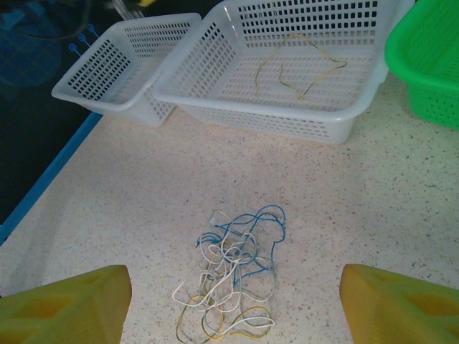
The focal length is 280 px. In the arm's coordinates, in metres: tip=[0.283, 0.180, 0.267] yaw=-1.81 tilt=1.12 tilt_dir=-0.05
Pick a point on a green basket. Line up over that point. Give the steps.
Green basket: at (423, 44)
Spot straight below the gripper: (328, 342)
Error right in the picture ≈ 0.182 m
Error up in the picture ≈ 0.297 m
Picture right, in the arm's axes = (cos(yaw), sin(yaw)) = (cos(-1.81), sin(-1.81)) = (-0.237, -0.972)
Picture up, in the arm's axes = (-sin(yaw), cos(yaw)) = (0.972, -0.237)
Move = error right × picture right + error up × picture up = 0.182 × (-0.237, -0.972) + 0.297 × (0.972, -0.237) = (0.246, -0.247) m
New position = tip + move = (0.283, 0.180) + (0.246, -0.247) = (0.529, -0.067) m
Distance to move = √(0.246² + (-0.247)²) = 0.349 m
Already lined up (within 0.02 m)? 0.349 ≥ 0.02, so no
